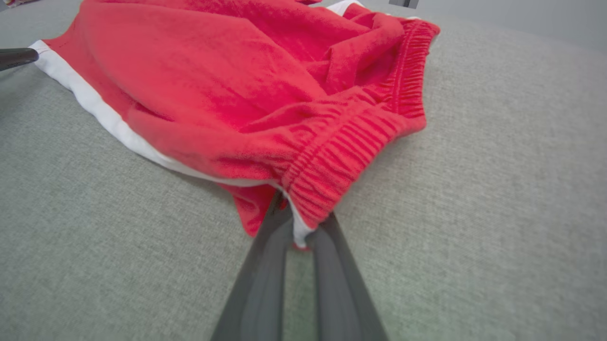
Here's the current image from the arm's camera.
(1) Camera-to-point [477, 226] range? No need to be exact.
Solution: 4 in.
(2) Which is closer: point [295, 142], point [206, 52]?
Solution: Point [295, 142].
(3) What's the distance to point [41, 234] from the camera position? No need to be exact.
Solution: 4 in.
